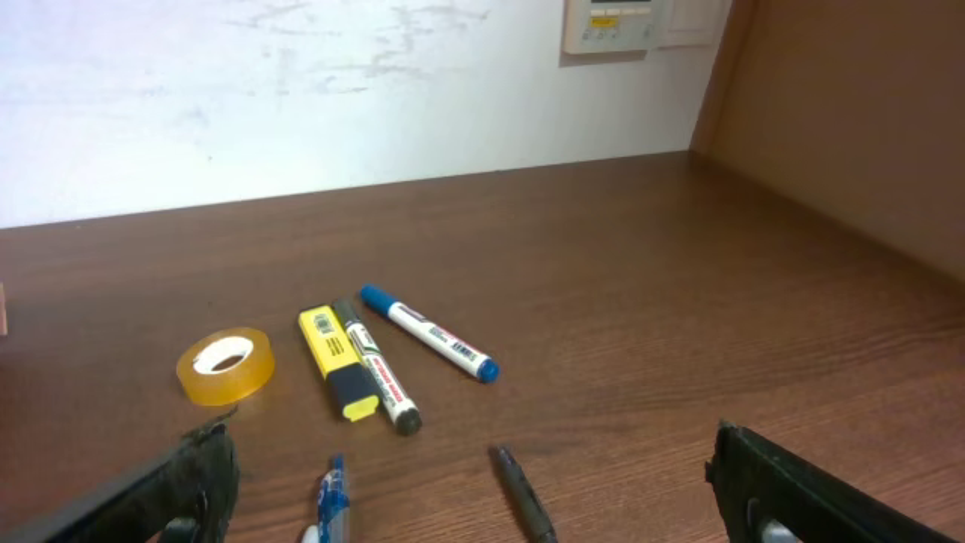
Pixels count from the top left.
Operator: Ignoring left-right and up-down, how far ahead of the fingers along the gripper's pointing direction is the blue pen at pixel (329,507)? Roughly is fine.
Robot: 4 inches more.
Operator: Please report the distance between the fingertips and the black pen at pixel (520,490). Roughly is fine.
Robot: About 7 inches from the black pen at pixel (520,490).
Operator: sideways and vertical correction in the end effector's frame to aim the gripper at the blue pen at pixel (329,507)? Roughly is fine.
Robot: To line the gripper up with the blue pen at pixel (329,507) in its own frame, it should move 3 inches left and 5 inches down.
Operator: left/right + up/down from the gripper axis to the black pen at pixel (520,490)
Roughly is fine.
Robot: To line the gripper up with the black pen at pixel (520,490) in its own frame, it should move 1 inch right and 5 inches down.
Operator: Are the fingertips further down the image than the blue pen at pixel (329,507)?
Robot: No.
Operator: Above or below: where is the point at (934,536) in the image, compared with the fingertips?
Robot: The point at (934,536) appears below the fingertips in the image.
